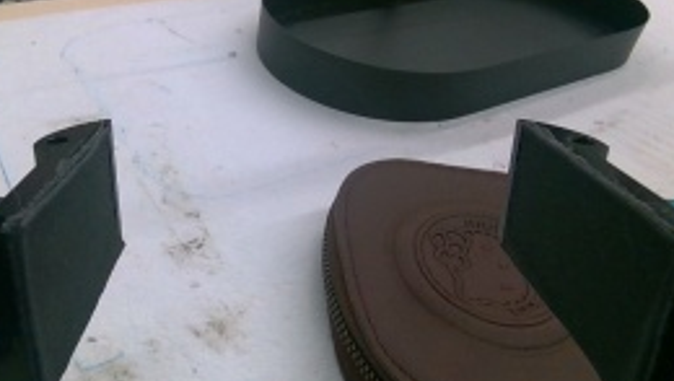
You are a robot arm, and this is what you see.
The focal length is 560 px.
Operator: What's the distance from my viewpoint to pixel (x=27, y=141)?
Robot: Roughly 23.8 cm.
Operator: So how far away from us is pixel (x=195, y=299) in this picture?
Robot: Roughly 19.2 cm.
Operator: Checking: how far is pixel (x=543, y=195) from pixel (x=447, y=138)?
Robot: Roughly 20.3 cm.
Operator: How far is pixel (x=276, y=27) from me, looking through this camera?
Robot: Roughly 30.3 cm.
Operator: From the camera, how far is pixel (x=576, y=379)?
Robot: Roughly 16.5 cm.
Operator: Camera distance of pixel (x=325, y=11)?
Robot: Roughly 39.3 cm.
